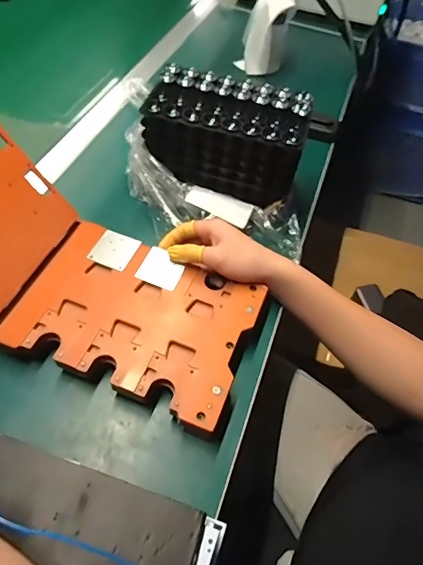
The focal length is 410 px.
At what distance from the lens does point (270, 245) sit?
52.4cm

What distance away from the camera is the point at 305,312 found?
17.81 inches

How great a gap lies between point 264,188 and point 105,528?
1.306 ft

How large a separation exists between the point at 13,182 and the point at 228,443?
0.333 meters

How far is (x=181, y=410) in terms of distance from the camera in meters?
0.366

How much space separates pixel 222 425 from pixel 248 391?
4.2 cm

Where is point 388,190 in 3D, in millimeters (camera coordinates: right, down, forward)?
(687, -357, 1588)

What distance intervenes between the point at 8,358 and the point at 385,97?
138.1 centimetres

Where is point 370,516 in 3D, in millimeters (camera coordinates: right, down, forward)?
(203, 298, 521)

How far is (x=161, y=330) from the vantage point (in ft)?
1.345

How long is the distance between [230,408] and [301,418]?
0.694ft

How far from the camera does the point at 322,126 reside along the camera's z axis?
0.657 m

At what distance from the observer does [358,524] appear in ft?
1.696

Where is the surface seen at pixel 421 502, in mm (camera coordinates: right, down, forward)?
(268, 280, 522)

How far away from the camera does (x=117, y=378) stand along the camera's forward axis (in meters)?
0.378

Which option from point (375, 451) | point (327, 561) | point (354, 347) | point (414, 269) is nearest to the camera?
point (354, 347)

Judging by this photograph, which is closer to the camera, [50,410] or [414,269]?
[50,410]

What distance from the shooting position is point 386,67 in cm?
126.2

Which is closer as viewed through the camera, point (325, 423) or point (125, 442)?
point (125, 442)

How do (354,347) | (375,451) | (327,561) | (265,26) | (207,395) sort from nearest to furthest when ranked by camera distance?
1. (207,395)
2. (354,347)
3. (327,561)
4. (375,451)
5. (265,26)

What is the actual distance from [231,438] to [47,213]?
30.2 centimetres

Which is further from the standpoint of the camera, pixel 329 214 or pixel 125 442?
pixel 329 214

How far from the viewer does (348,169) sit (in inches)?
61.18
